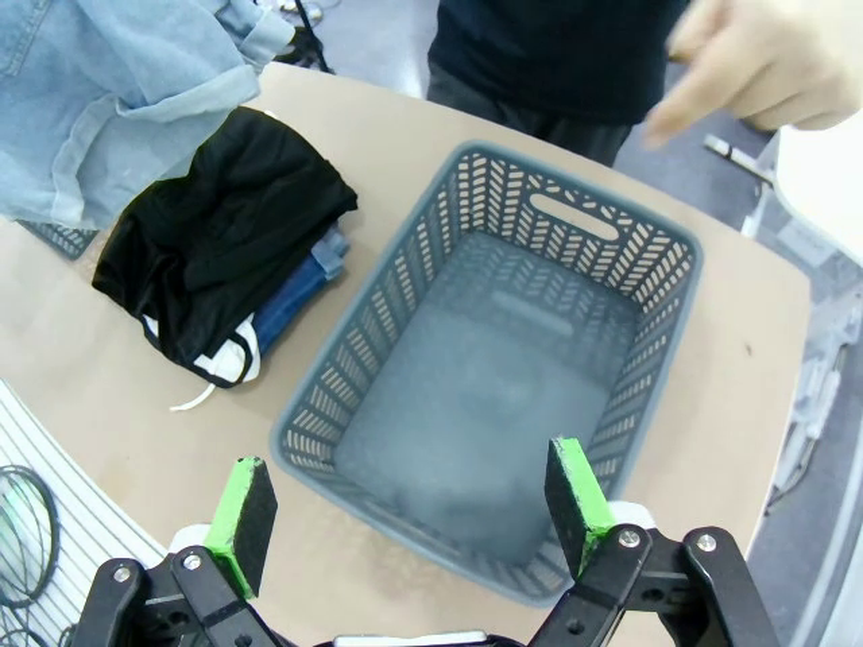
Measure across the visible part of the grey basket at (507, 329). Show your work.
Actual size ≈ 22.1 cm
Edge pixels: (364, 285), (641, 442)
Size in the image = √((641 - 364)² + (442 - 285)²) = 318 px
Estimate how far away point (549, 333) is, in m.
0.457
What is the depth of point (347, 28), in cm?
199.2
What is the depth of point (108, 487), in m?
0.423
